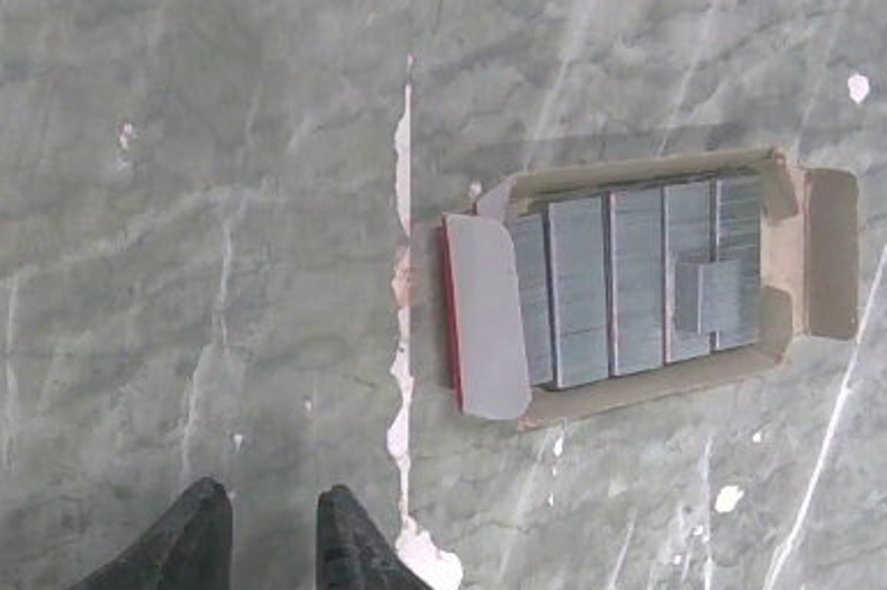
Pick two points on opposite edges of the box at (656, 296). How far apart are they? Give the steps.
True span ≈ 4.6 cm
Edge pixels: (643, 161), (667, 395)
Apparent span = √((667 − 643)² + (395 − 161)²) = 235 px
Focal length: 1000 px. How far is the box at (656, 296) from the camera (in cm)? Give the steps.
Distance from the camera = focal length × true span ÷ apparent span = 1000 × 4.6 ÷ 235 = 19.6 cm
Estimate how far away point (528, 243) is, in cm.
17.5
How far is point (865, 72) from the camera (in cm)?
21.8
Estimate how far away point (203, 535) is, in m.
0.120
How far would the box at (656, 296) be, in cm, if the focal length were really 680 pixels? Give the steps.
Distance from the camera = focal length × true span ÷ apparent span = 680 × 4.6 ÷ 235 = 13.3 cm
